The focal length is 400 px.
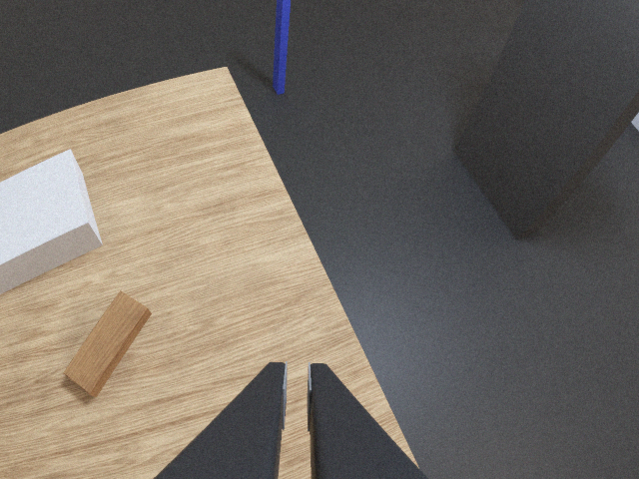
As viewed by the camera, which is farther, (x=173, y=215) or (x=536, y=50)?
(x=536, y=50)

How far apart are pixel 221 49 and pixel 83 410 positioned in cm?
199.9

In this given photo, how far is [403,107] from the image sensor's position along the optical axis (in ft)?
5.949

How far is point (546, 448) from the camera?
1060mm

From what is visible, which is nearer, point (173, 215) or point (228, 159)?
point (173, 215)

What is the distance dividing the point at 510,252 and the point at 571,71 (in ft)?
2.374

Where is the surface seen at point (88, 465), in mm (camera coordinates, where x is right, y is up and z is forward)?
(-224, -222, 304)

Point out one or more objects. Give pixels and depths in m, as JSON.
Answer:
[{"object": "box", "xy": [18, 231], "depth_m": 0.368}, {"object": "block", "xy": [107, 343], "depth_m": 0.353}]

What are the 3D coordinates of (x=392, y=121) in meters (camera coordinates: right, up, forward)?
(0.334, 0.534, 1.747)

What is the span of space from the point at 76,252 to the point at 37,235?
0.177ft

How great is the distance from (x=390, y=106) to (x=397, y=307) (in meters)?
1.002

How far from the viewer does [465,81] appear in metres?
2.023

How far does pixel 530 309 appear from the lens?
1325mm

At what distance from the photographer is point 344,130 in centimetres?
167.6

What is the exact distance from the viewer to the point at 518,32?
1125mm

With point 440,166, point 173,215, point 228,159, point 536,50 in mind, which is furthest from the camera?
point 440,166

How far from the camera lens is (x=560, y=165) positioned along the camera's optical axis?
3.829 feet

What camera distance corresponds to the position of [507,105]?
1.303 metres
